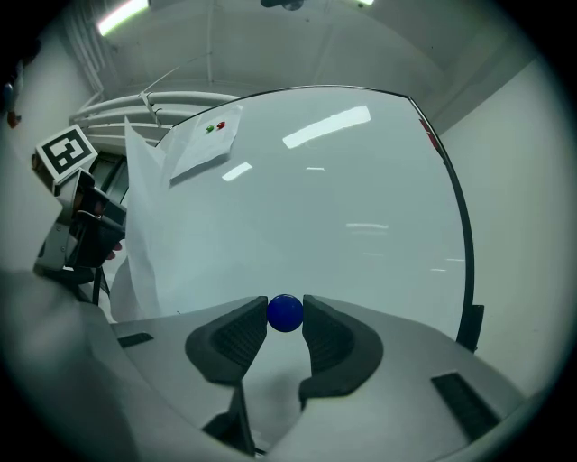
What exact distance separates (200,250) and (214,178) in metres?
0.145

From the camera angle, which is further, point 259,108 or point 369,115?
point 259,108

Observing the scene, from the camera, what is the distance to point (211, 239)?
0.193m

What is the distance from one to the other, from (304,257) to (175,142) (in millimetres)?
684

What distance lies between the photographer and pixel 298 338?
12.3 centimetres

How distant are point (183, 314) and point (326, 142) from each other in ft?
1.194

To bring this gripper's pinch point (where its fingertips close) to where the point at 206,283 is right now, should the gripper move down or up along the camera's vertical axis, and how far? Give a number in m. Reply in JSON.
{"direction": "down", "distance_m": 0.026}

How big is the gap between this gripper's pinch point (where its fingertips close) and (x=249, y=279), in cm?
6.7

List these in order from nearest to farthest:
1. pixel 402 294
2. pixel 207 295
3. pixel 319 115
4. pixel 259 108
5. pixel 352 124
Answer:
pixel 402 294 < pixel 207 295 < pixel 352 124 < pixel 319 115 < pixel 259 108

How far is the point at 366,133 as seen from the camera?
20.7 centimetres

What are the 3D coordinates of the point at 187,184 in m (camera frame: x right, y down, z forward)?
(-0.233, -0.101, 0.264)

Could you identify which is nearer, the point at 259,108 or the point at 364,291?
the point at 364,291

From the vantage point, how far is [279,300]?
95mm

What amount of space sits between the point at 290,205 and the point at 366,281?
0.131 m

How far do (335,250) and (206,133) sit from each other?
491mm

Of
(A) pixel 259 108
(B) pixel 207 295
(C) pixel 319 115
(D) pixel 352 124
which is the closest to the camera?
(B) pixel 207 295

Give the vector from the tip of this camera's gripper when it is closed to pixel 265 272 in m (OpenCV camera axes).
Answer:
(-0.020, -0.001, 0.051)

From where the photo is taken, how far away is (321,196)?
0.586 ft

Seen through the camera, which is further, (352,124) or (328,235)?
(352,124)

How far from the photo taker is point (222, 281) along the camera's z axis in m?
0.165

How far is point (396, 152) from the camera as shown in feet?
0.593

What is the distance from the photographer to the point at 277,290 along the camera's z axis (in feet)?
0.482

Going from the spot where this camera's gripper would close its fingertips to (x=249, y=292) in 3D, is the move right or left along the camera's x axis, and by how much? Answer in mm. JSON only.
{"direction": "left", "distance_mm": 40}

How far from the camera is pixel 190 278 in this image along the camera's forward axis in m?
0.178

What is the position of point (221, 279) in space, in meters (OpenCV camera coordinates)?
(-0.090, 0.069, 0.167)

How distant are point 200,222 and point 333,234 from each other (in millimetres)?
211

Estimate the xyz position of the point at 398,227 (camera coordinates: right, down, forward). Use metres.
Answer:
(0.136, -0.001, 0.141)
